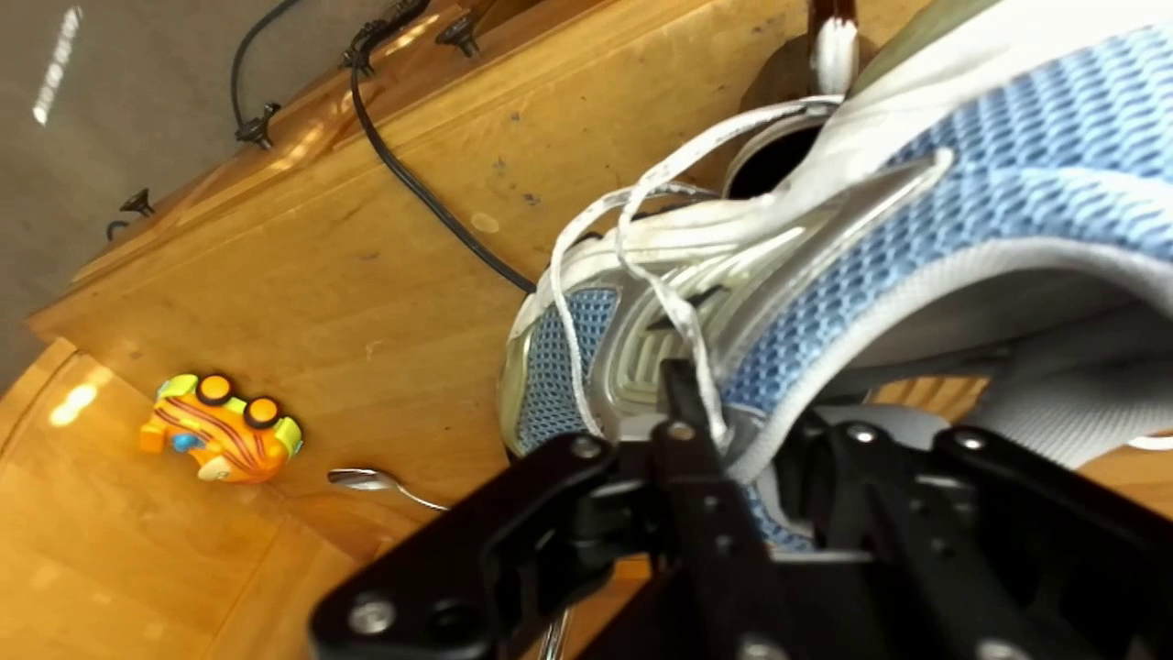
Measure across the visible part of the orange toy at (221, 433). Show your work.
Physical size ≈ 7.6 cm
Edge pixels: (200, 478), (240, 396)
Size in pixels = sqrt((240 - 200)^2 + (478 - 396)^2) = 91 px
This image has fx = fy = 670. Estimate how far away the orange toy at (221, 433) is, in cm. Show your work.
Distance from the camera = focal length * physical size / size in pixels = 670 * 7.6 / 91 = 56.0 cm
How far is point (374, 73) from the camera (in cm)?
59.8
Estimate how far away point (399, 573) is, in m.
0.090
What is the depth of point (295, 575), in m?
0.739
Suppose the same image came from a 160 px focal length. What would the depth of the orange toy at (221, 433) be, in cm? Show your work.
Distance from the camera = focal length * physical size / size in pixels = 160 * 7.6 / 91 = 13.4 cm
